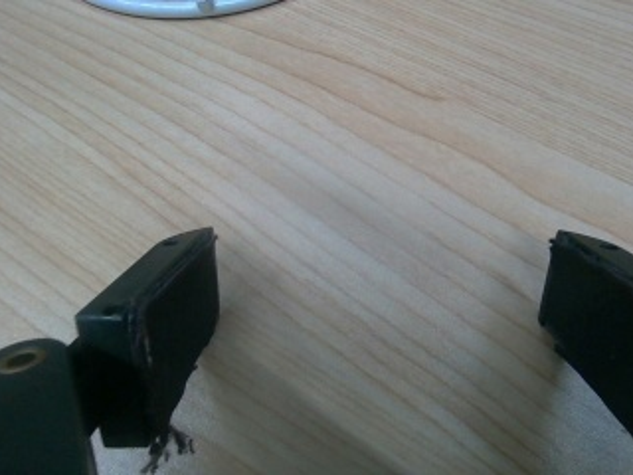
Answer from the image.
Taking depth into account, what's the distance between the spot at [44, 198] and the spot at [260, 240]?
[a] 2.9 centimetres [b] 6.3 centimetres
b
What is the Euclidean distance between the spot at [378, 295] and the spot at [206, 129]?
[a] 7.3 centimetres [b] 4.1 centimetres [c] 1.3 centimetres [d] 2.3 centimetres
a
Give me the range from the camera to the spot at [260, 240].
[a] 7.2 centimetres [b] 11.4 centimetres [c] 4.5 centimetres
b
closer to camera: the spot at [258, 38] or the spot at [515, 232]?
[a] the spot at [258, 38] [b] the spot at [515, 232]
b
